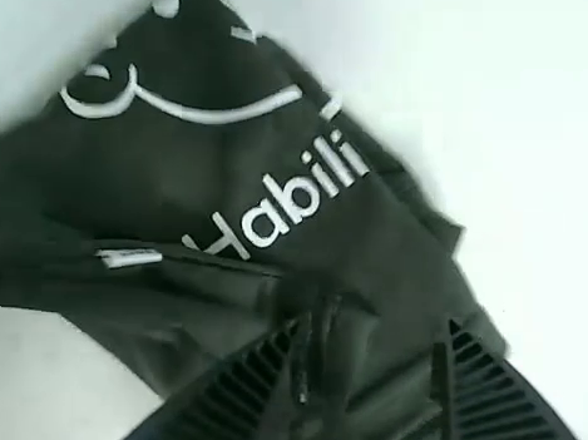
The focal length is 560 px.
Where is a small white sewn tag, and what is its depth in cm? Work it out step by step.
Location: (129, 258)
Edge pixels: (101, 259), (162, 257)
Size in pixels = √((162 − 101)² + (259 − 257)²) = 61 px
Physical size ≈ 2.0 cm
Depth = focal length × physical size ÷ size in pixels = 560 × 2.0 ÷ 61 = 18.4 cm
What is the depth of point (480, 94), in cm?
21.6
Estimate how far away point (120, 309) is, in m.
0.186
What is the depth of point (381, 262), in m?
0.196
